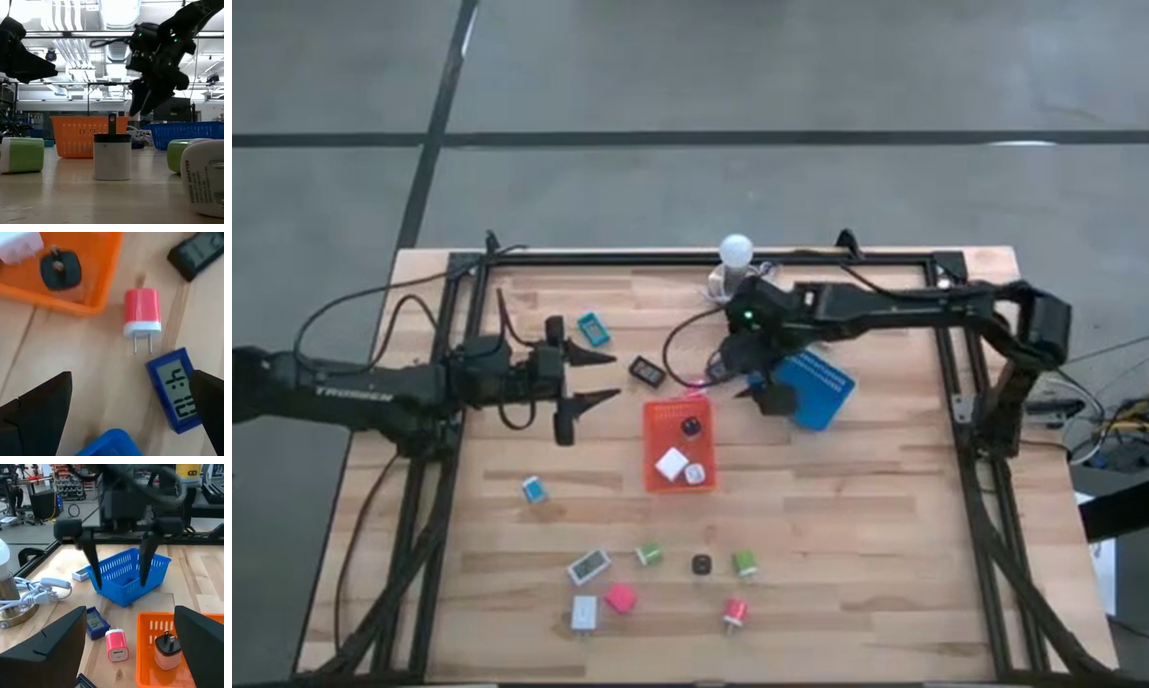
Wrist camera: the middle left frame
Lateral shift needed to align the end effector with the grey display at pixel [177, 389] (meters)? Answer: 0.042 meters to the right
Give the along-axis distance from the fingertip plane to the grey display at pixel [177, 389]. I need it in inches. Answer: 2.4 inches
